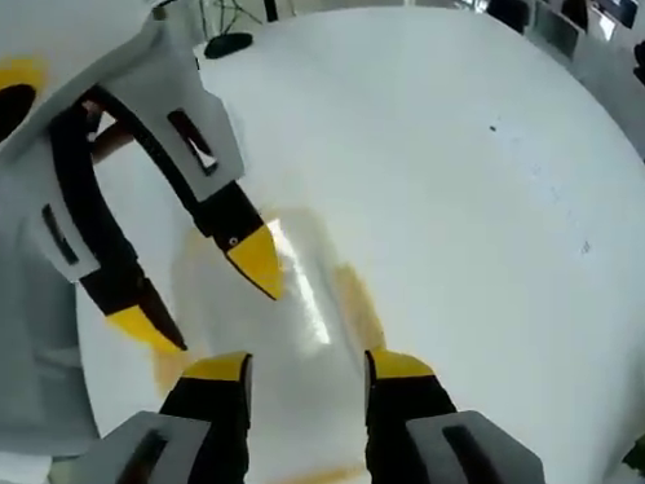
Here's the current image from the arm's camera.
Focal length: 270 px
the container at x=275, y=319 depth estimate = 21.8 cm.
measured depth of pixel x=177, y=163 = 8.2 cm.
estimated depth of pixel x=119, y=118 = 6.6 cm.
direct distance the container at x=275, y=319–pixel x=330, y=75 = 34.2 cm.
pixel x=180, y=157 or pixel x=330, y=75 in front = Pixel x=180, y=157.
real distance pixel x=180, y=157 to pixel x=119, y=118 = 2.7 cm.
